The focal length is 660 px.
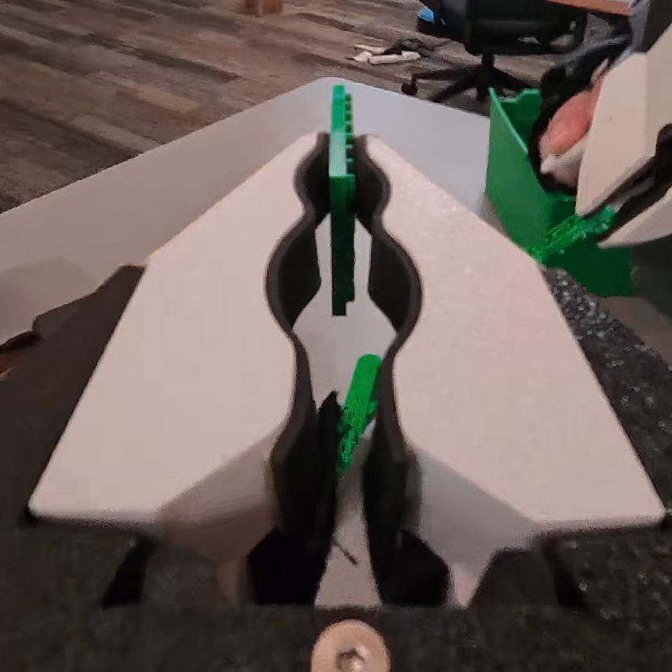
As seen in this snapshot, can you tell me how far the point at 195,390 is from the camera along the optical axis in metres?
0.080

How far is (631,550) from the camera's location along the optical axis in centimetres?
6.6

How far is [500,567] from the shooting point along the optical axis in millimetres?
64

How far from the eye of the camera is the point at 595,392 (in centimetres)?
7.9

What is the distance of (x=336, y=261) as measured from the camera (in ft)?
0.453

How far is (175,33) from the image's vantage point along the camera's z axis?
3246 millimetres

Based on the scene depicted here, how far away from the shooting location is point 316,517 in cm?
37.1

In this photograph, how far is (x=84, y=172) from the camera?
6.643 ft

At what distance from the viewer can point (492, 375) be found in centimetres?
8.1
